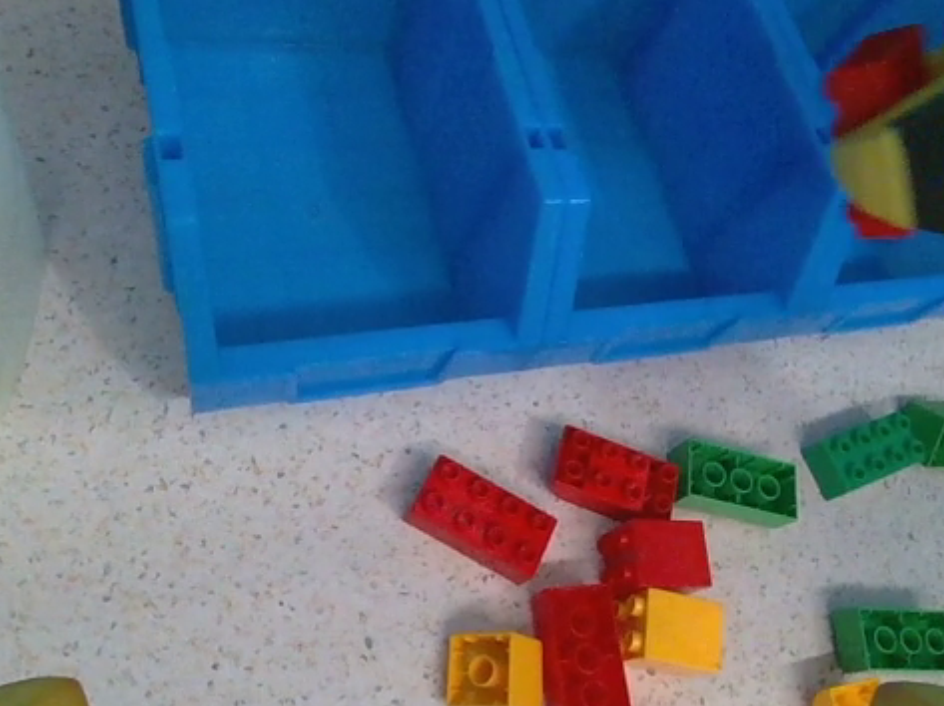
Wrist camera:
With col = int(2 * x / width), which index would the green lego at (859, 457) get, column 0 or column 1? -> column 1
To reach the green lego at (859, 457) from the image centre, should the gripper move away from or towards the image's right edge? -> towards
